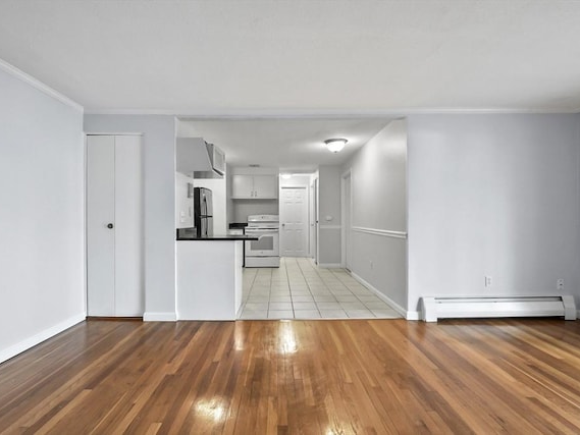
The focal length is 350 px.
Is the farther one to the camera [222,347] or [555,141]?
[555,141]

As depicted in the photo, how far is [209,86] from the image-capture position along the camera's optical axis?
10.0ft

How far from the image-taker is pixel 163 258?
371 centimetres

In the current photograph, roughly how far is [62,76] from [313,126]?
9.14ft

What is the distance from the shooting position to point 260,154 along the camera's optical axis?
6.42m

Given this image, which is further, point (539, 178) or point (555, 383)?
point (539, 178)

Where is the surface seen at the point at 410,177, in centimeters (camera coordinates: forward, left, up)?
(384, -130, 43)

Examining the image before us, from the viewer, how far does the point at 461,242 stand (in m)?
3.86

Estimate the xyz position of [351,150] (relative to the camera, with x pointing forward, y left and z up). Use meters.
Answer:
(6.20, -1.07, 1.18)

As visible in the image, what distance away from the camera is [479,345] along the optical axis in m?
3.04

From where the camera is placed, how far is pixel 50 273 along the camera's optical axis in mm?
3157

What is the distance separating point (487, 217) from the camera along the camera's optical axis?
3.88 m

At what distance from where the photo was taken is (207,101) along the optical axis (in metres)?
3.46

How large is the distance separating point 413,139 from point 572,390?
100 inches

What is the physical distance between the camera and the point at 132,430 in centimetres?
176

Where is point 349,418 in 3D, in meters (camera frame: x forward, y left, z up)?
(1.90, -0.32, -1.08)

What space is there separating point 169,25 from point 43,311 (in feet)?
8.74

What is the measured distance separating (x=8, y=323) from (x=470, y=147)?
4.60 meters

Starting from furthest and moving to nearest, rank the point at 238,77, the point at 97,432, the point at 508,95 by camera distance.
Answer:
the point at 508,95 → the point at 238,77 → the point at 97,432

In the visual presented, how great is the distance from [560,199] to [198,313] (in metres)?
4.13

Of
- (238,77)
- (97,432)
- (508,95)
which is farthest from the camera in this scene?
(508,95)

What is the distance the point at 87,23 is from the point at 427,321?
12.7ft

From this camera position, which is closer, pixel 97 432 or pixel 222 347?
pixel 97 432
